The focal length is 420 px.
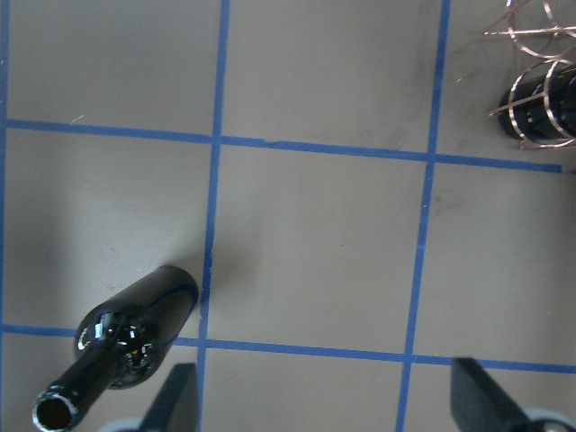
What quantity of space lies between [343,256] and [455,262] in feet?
0.434

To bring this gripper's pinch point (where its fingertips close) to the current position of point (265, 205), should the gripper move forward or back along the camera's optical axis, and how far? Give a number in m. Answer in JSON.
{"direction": "forward", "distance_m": 0.317}

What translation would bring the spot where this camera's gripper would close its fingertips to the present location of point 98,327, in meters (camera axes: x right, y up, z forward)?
(-0.160, -0.027, 0.159)

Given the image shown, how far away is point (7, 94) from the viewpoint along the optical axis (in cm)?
46.0

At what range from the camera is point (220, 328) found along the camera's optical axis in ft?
1.606

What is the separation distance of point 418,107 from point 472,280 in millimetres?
211

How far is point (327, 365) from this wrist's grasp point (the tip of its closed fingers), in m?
0.358

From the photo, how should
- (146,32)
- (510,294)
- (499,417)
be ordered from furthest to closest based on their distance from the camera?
1. (510,294)
2. (146,32)
3. (499,417)

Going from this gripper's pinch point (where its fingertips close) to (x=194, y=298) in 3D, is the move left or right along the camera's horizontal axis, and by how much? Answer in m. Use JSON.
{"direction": "left", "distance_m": 0.121}

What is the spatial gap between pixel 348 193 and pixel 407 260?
104mm

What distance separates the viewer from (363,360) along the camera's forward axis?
49.5cm

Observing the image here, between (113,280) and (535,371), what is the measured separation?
0.515m

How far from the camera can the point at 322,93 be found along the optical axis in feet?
1.528

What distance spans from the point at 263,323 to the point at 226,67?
0.295 metres

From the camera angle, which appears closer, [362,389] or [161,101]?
[161,101]

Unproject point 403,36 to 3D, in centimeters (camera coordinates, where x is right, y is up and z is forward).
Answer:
(12.3, 19.6, 46.1)

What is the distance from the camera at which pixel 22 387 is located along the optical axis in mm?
493

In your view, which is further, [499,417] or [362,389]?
[362,389]

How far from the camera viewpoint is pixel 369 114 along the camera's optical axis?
46.9cm

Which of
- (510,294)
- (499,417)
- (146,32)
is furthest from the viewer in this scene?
(510,294)

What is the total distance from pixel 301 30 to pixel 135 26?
182 millimetres

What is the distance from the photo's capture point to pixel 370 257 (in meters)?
0.484

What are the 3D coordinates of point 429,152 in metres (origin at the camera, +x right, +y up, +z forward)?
(0.156, 0.069, 0.474)

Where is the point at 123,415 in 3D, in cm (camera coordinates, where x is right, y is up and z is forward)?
(-20.4, -24.3, 49.8)

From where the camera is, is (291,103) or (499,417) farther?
(291,103)

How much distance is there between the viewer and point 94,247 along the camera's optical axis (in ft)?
1.568

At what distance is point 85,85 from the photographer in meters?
0.461
